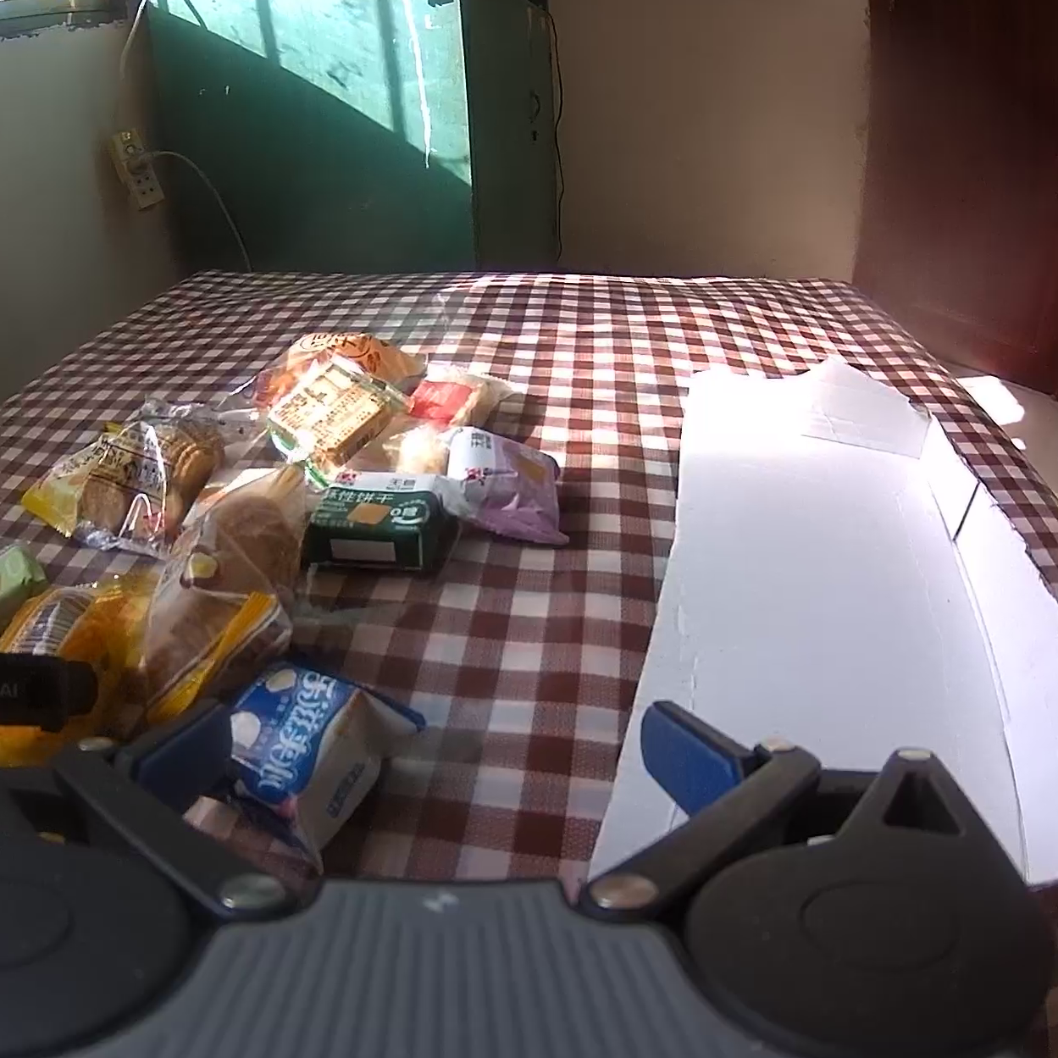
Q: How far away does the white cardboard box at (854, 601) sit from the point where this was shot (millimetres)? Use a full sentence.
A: From the lens, the white cardboard box at (854, 601) is about 235 millimetres away.
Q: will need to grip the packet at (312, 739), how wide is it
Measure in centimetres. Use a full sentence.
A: The width across the packet at (312, 739) works out to 5.0 centimetres.
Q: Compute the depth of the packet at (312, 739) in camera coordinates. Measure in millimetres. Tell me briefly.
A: The depth of the packet at (312, 739) is 177 millimetres.
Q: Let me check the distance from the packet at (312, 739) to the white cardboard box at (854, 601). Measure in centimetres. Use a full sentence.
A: The estimated distance from the white cardboard box at (854, 601) to the packet at (312, 739) is 22.9 centimetres.
